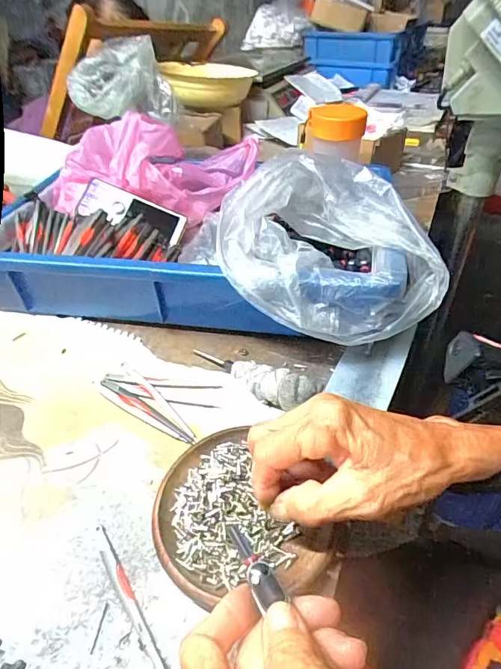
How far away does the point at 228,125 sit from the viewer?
33.46 inches

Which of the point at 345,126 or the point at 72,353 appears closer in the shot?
the point at 72,353

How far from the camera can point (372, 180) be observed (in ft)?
1.362

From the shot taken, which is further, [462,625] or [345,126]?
[345,126]

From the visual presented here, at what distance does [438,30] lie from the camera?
5.369ft

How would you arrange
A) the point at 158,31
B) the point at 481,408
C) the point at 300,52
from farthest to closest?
the point at 300,52, the point at 158,31, the point at 481,408

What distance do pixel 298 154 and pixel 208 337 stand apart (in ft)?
0.623

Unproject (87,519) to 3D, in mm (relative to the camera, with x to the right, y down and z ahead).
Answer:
(-106, 121, 289)

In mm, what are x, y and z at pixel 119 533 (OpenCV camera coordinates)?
(-84, 127, 283)

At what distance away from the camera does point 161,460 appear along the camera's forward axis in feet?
1.062

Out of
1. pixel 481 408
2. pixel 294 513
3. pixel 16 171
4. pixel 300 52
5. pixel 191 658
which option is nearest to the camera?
pixel 191 658

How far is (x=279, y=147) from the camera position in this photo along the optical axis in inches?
34.88

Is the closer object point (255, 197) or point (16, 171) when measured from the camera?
point (255, 197)

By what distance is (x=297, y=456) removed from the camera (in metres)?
0.231

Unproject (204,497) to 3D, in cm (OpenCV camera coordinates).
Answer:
(-2.9, 10.3, 28.1)

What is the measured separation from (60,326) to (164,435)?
187mm

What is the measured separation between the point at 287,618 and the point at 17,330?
1.222ft

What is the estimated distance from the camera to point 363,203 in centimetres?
42.8

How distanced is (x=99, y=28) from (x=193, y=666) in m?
0.965

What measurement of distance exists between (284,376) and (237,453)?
74mm

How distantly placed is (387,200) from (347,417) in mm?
268

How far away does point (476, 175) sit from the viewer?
0.631 metres

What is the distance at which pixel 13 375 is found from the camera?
0.390 m
